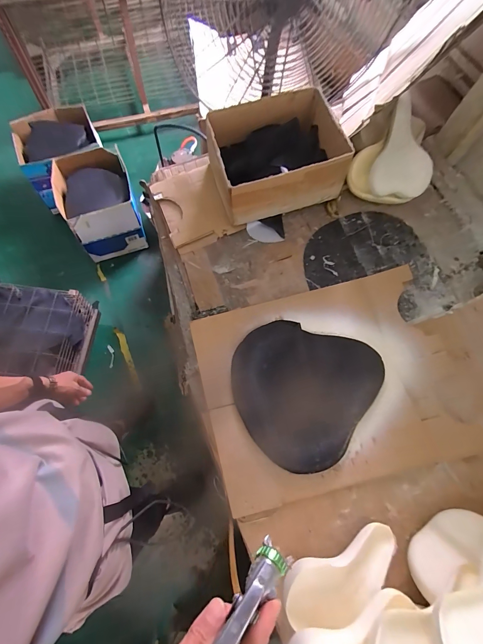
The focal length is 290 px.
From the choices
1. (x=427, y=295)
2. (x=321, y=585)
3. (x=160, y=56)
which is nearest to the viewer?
(x=321, y=585)

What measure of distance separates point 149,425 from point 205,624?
125.8 centimetres

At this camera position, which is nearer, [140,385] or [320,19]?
[320,19]

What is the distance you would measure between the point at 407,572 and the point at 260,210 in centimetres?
89.6

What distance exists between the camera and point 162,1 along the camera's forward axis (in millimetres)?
800

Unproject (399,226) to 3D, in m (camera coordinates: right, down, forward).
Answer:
(0.456, -0.273, 0.912)

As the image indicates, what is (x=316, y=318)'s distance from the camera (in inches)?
30.64

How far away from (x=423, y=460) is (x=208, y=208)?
2.782ft

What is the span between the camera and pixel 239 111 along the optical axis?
86.1 centimetres

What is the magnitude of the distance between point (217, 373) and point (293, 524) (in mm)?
382

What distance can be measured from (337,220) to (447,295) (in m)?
0.363

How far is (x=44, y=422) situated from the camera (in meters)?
0.401

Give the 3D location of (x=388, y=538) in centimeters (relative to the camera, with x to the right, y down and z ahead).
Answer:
(29.6, 44.0, 56.9)

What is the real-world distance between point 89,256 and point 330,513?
5.799ft

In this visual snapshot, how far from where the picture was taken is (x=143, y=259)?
177.2 cm

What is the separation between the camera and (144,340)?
1574 mm

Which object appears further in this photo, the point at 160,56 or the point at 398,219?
the point at 160,56

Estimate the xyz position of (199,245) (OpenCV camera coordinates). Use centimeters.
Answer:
(-12.8, -22.0, 86.7)

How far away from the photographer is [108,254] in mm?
1759

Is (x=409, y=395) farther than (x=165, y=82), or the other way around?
(x=165, y=82)

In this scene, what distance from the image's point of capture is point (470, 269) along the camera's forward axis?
0.869 metres

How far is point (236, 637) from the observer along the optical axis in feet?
0.631

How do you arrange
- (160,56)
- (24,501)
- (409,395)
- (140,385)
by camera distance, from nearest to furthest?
(24,501), (409,395), (140,385), (160,56)
